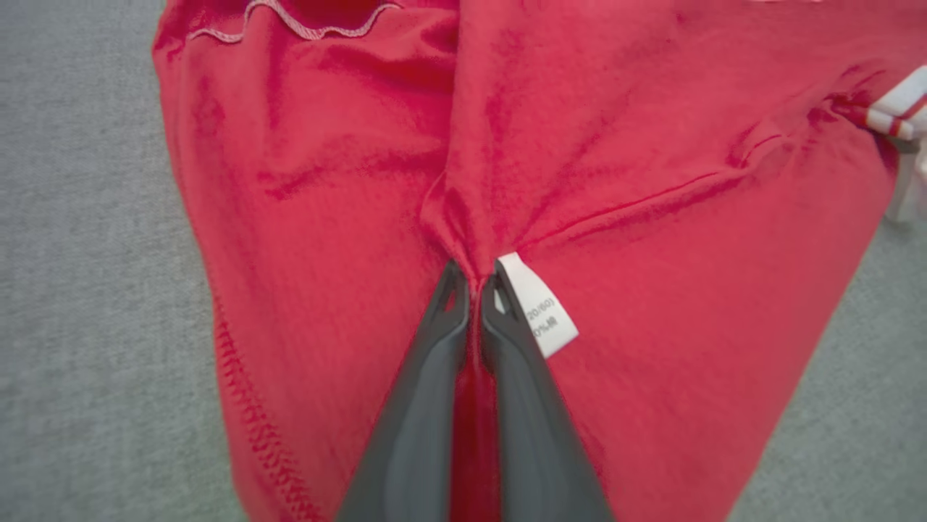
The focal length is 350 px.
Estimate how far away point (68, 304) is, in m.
0.09
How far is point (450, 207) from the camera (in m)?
0.11
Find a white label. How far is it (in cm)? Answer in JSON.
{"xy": [555, 330], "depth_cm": 10.0}
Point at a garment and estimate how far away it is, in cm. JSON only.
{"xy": [626, 140], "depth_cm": 13.0}
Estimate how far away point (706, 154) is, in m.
0.13
